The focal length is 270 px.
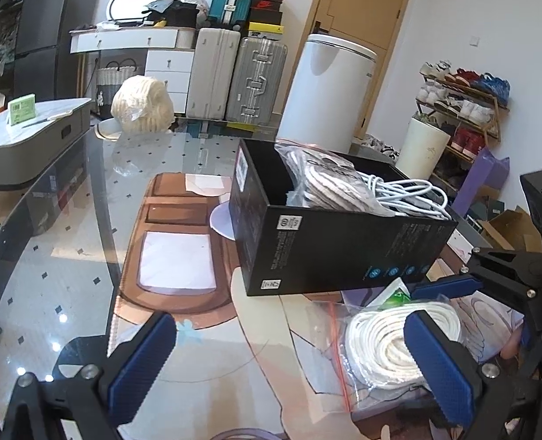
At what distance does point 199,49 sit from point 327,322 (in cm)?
195.7

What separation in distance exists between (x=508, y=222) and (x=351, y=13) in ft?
7.163

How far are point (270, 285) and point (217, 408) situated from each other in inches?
3.54

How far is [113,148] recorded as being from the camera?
35.3 centimetres

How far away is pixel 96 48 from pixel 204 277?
7.009ft

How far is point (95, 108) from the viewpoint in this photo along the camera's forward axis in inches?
70.38

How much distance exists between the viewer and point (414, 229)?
182 mm

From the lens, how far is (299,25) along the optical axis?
76.57 inches

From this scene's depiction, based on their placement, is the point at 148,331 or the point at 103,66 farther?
the point at 103,66

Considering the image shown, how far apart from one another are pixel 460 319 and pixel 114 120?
0.633 meters

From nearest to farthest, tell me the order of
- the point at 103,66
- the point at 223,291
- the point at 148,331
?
the point at 148,331 < the point at 223,291 < the point at 103,66

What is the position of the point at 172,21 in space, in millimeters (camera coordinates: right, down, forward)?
(-721, -1409, 1450)

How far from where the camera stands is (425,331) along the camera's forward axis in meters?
0.084

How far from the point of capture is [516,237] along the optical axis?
1001 millimetres

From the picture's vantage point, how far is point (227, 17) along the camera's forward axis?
1.498 metres

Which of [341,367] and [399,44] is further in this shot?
[399,44]

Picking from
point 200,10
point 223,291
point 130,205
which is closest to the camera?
point 223,291

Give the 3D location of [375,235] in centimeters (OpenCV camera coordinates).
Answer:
(7.1, 1.0, 17.5)

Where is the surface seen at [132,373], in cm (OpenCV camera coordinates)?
(-4.5, 4.7, 6.7)

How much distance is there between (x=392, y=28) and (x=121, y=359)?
300.4 centimetres

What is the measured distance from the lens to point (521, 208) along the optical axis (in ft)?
3.508

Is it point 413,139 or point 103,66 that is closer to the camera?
point 413,139

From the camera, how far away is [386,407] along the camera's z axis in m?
0.126
